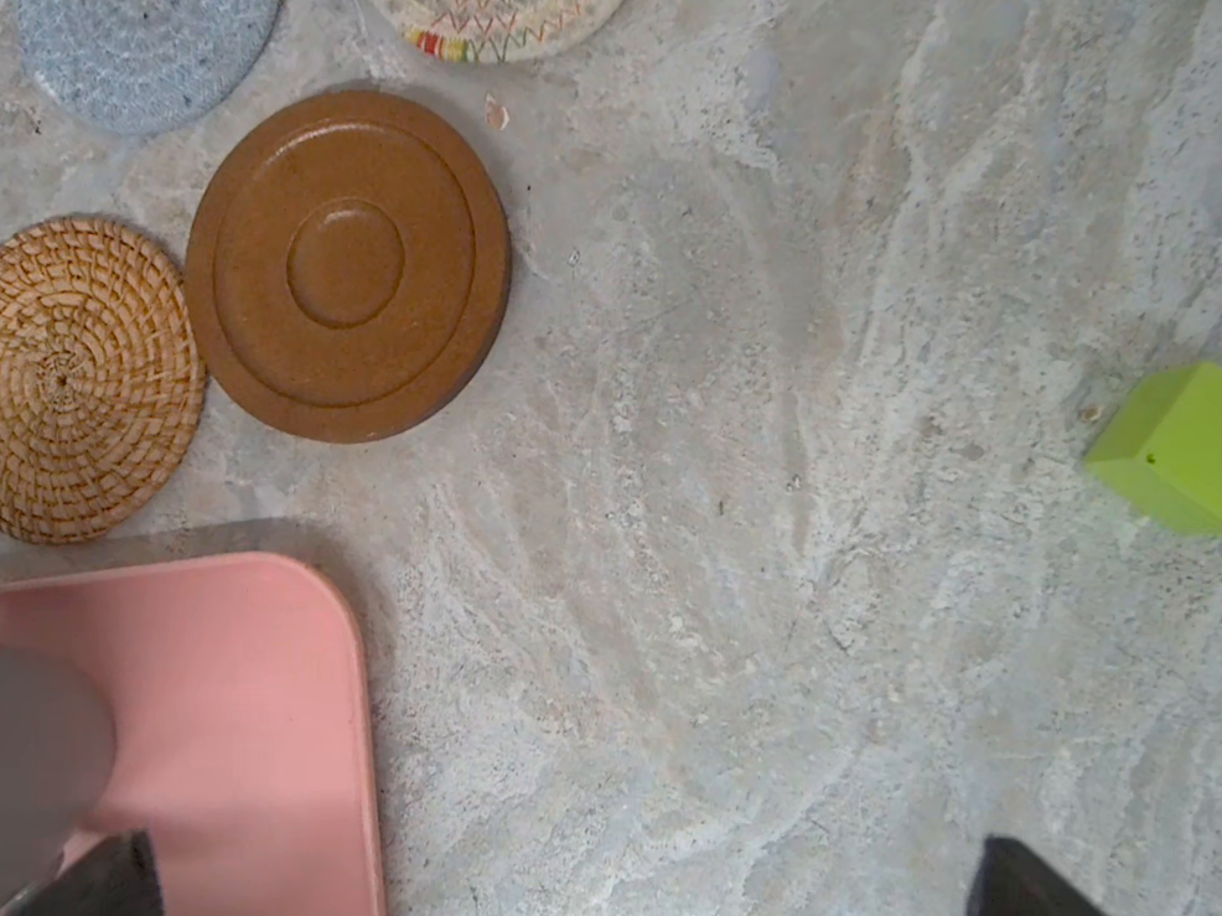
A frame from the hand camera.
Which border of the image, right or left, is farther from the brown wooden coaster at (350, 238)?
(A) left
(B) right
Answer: (B) right
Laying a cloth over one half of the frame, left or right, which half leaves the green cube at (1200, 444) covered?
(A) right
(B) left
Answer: (A) right
